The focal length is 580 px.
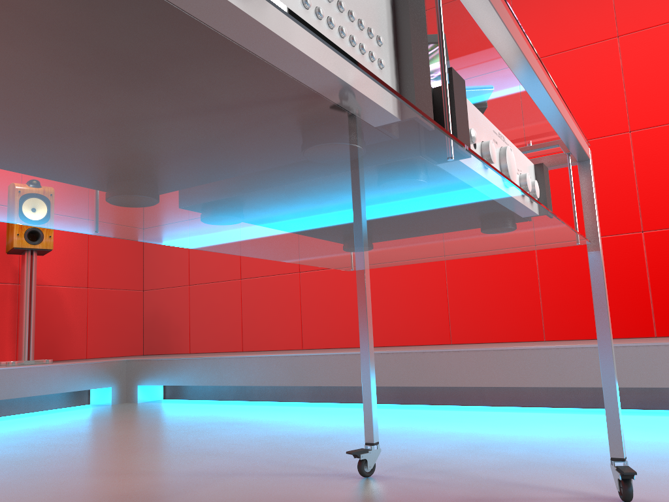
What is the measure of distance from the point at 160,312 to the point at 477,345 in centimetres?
260

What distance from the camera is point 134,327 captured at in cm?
445

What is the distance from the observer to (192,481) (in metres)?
1.38

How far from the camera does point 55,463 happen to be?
1.68 m

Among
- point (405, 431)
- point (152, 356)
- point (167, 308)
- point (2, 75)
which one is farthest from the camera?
point (167, 308)

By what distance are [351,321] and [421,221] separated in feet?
9.18

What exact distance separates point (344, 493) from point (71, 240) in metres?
3.47

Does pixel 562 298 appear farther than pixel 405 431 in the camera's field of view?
Yes

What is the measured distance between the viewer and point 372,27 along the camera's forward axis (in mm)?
437

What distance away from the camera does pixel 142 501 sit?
4.02 feet

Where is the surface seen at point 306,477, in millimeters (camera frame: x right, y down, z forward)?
(-67, 533, 1364)

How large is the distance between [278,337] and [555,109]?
10.3 ft

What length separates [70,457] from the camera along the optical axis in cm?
175

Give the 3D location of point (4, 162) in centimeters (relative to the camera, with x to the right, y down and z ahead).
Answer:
(-27, -7, 47)

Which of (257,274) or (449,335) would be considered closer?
(449,335)

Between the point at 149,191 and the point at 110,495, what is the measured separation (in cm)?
98

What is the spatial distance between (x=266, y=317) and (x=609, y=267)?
6.97 feet

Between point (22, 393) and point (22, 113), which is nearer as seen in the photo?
point (22, 113)

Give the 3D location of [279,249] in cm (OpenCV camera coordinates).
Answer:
(-9, 0, 98)

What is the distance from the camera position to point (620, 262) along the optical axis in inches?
111

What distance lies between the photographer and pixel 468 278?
3.20m

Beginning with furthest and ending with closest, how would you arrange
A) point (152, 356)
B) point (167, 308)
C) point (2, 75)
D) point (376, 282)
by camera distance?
point (167, 308)
point (152, 356)
point (376, 282)
point (2, 75)

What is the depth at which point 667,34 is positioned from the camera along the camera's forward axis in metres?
2.80
